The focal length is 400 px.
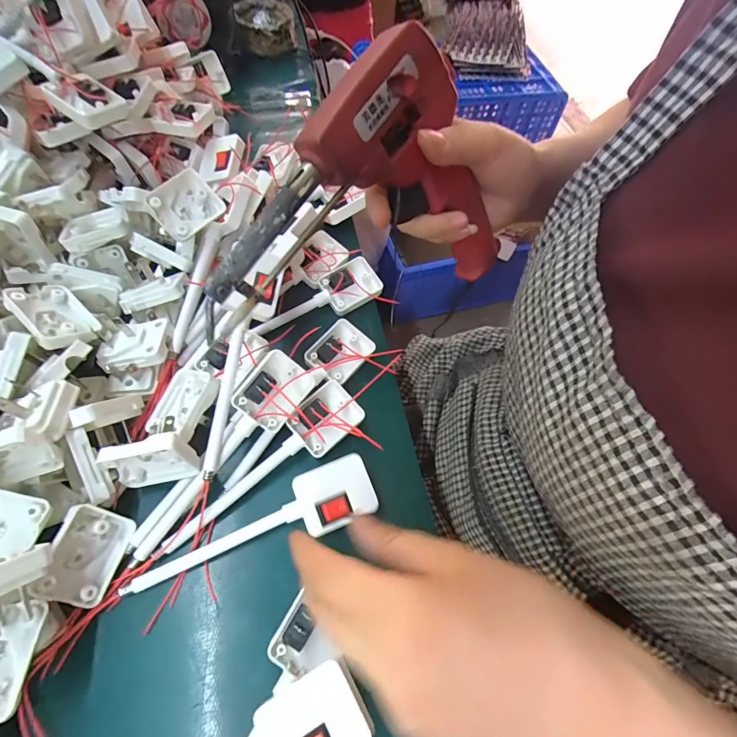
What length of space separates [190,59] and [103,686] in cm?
53.6

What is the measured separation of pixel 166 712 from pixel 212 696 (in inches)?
0.96

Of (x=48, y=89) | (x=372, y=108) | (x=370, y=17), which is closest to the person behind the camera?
(x=372, y=108)

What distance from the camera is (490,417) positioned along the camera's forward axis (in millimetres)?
339

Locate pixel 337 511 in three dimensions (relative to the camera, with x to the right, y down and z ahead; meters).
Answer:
(-0.019, 0.089, 0.245)

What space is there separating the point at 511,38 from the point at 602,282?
1458 mm

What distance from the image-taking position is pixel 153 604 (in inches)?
9.00

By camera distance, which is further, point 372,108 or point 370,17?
point 370,17

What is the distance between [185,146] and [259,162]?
0.07 meters

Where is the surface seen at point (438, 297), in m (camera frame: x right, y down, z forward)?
(0.196, -0.200, 1.130)

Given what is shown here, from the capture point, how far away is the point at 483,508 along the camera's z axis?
0.31 metres

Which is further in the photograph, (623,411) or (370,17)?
(370,17)

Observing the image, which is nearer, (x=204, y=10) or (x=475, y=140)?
(x=475, y=140)

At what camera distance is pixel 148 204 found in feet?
0.91

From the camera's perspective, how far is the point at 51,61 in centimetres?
31.0

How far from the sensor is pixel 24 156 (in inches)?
11.26

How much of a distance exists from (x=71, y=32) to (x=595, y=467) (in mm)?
448

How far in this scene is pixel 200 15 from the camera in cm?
47.2

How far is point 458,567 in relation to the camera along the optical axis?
0.17 m

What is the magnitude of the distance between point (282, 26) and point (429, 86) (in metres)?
0.48

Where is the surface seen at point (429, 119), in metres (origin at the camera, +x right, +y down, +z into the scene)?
(0.033, -0.135, 0.219)

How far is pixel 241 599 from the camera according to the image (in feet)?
0.77

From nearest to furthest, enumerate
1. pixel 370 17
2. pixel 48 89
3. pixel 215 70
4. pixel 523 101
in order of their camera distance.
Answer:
pixel 48 89 < pixel 215 70 < pixel 523 101 < pixel 370 17
